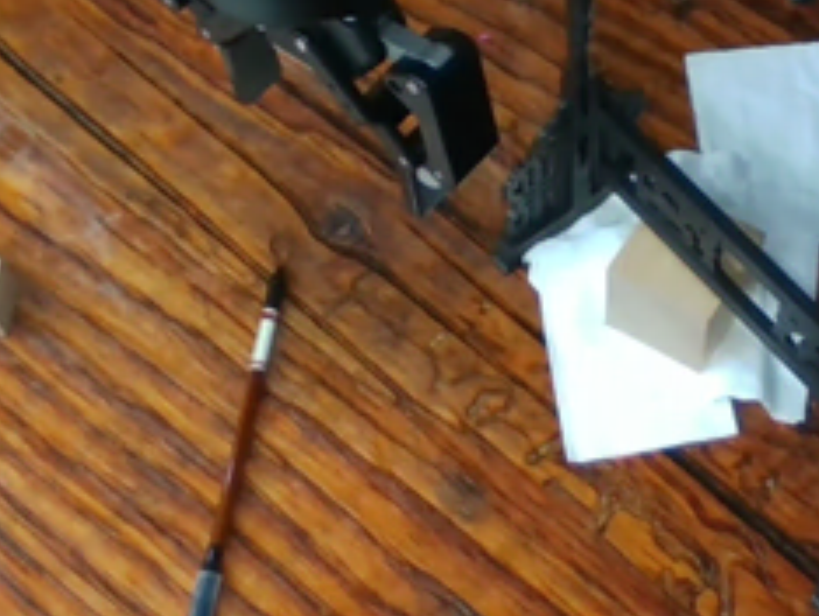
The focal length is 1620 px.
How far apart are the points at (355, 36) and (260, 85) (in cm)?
12.4
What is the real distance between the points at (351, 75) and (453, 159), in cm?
4.8
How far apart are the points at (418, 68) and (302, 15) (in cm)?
4.1
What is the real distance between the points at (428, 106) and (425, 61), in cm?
1.7
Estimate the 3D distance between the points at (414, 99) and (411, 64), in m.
0.015
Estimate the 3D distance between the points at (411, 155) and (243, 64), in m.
0.100
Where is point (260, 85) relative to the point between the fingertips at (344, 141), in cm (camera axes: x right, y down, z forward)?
-3.6, -2.4, 0.9
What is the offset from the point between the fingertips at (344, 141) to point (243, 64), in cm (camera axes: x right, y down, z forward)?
-3.9, -3.0, -0.9
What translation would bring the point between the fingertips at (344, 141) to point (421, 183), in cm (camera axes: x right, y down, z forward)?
3.6, 1.9, -3.6
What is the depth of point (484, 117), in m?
0.575
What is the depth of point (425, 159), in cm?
59.0
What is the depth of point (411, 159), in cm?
58.8
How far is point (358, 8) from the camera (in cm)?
53.8
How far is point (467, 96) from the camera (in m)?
0.560
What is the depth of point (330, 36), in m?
0.558
